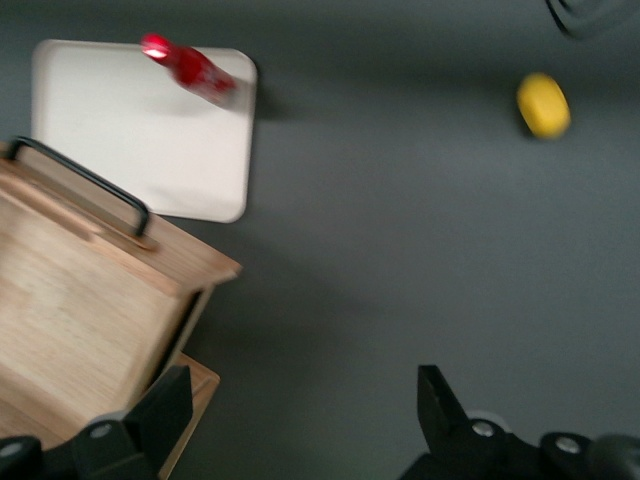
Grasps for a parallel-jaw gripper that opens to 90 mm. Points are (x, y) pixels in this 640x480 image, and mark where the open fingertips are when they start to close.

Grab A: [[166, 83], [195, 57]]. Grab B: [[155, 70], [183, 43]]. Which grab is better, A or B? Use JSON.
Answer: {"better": "B", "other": "slips"}

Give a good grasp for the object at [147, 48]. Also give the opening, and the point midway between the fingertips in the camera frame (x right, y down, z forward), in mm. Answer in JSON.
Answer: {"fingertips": [[164, 77], [185, 41]], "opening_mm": 50, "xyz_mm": [-180, -217, 459]}

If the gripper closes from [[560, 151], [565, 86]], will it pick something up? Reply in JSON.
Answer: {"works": false, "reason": "slips"}

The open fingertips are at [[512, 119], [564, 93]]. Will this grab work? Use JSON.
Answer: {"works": true}

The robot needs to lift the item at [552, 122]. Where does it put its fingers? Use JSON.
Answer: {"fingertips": [[534, 139], [541, 75]]}

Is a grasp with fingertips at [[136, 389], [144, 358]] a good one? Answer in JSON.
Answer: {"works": false, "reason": "too_narrow"}

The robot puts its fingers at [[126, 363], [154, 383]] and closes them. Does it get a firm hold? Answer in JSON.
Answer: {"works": true}

